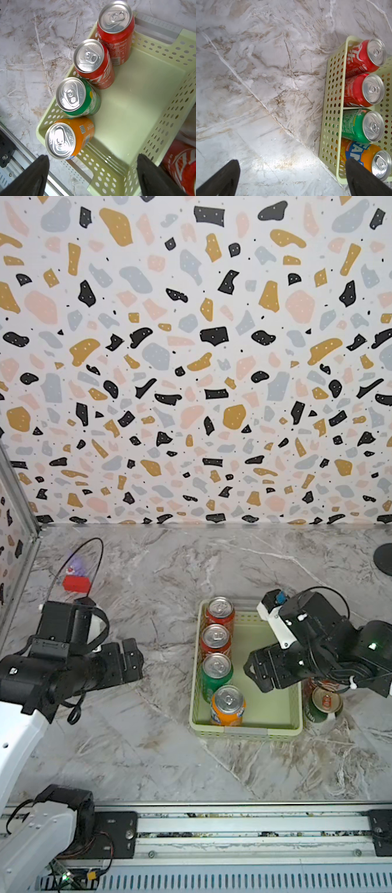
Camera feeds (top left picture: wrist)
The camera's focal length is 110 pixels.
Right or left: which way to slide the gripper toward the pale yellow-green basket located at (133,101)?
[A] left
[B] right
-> [B]
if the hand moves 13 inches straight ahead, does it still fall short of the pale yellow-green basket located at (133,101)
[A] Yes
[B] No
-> [B]
